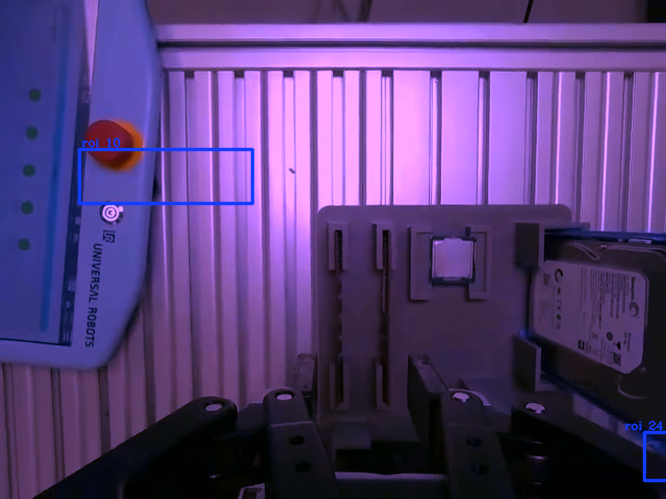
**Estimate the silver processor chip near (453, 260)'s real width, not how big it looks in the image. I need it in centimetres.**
3 cm.

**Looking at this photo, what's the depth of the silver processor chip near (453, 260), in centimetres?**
32 cm.

